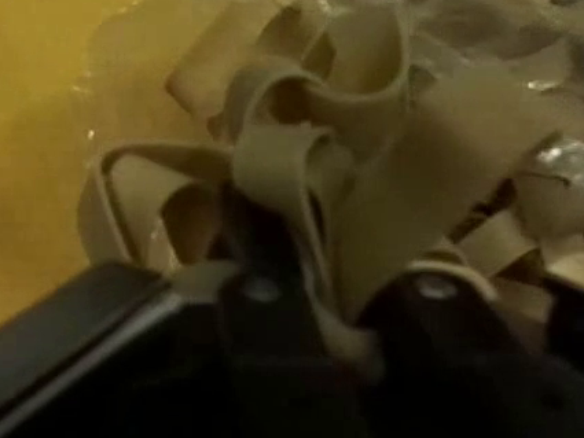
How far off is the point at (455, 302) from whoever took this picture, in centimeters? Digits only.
13.4
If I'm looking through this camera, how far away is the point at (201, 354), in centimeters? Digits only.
12.4
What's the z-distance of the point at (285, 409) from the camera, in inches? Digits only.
3.9
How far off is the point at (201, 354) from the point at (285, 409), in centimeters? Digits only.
2.8
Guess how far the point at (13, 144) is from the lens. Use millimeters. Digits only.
437
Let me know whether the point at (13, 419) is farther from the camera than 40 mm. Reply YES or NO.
YES
